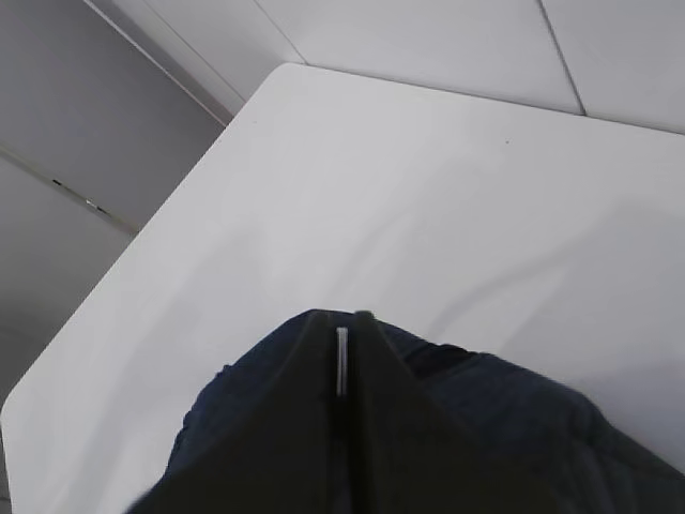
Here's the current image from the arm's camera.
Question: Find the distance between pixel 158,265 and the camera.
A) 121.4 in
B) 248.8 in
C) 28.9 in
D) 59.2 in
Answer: C

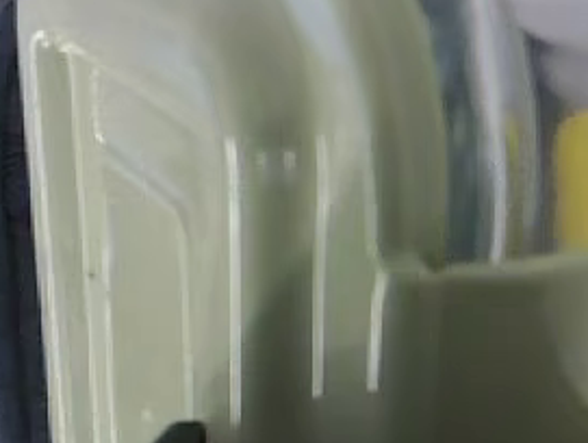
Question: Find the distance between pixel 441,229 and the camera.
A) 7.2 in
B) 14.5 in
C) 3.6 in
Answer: C

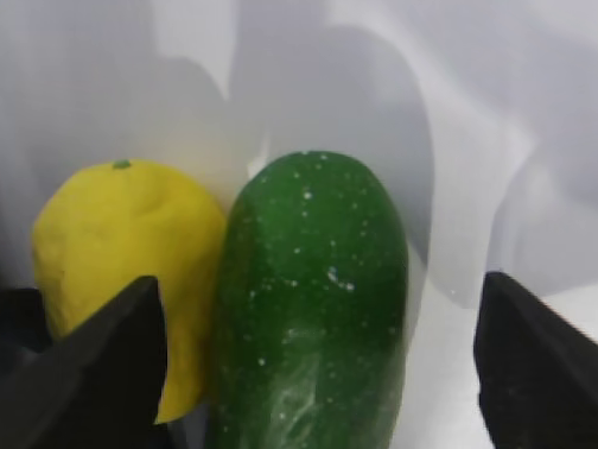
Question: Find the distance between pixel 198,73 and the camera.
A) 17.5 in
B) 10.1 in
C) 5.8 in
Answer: C

